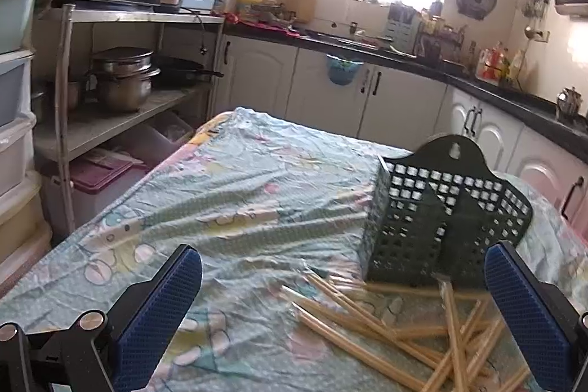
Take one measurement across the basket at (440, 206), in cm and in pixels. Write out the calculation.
Physical size ~ 15.6 cm
Edge pixels: (440, 272), (456, 135)
Size in the image = sqrt((456 - 440)**2 + (272 - 135)**2) = 138 px
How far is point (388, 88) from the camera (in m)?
1.80
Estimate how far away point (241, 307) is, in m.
0.28
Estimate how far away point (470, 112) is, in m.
1.47
